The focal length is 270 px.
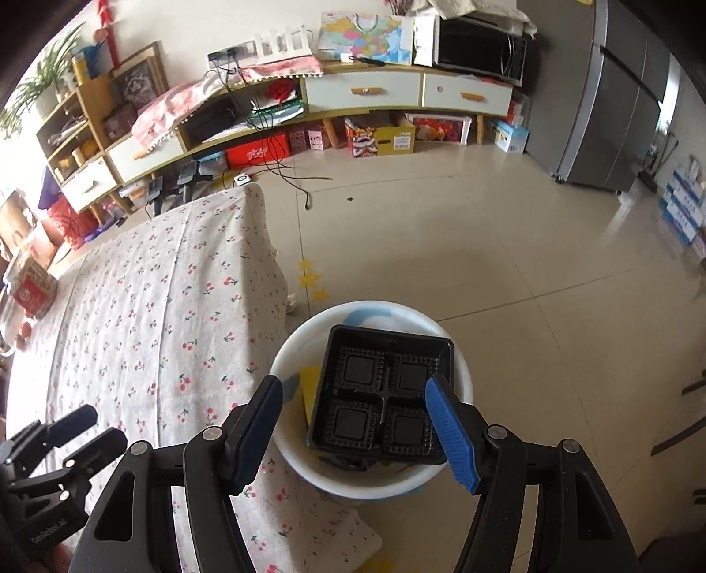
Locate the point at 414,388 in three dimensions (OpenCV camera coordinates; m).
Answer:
(0.051, 0.066, 0.221)

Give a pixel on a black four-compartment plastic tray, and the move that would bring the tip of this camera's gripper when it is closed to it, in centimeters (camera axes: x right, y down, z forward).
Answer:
(380, 392), offset (2.0, 3.3, 9.1)

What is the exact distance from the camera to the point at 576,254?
27.89 inches

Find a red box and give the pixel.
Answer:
(33, 287)

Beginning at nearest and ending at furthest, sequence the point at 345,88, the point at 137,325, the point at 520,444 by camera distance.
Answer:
the point at 520,444, the point at 137,325, the point at 345,88

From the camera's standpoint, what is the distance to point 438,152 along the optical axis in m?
1.037

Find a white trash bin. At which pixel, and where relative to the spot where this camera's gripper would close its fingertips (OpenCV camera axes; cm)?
(287, 362), offset (-6.5, 1.3, 12.2)

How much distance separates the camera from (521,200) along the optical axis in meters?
0.856

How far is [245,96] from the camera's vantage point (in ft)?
2.727

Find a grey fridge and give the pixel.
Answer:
(618, 106)

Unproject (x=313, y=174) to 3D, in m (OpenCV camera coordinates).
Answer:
(-0.158, -0.526, 0.953)

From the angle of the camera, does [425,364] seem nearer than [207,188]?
Yes

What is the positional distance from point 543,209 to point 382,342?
1024mm

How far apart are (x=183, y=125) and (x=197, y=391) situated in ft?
3.721

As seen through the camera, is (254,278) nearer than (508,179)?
Yes

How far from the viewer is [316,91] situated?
0.784m

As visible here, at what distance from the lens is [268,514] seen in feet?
0.537

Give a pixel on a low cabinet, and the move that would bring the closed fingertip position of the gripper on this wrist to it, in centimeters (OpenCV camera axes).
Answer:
(362,95), offset (2.8, -88.4, 69.9)

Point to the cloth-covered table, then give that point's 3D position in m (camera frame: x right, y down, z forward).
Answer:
[133, 318], at (-0.286, 0.010, 0.266)

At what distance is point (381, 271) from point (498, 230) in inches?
17.02

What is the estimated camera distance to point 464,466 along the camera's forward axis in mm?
66

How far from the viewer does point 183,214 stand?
0.360 meters

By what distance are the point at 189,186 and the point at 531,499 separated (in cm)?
148.4
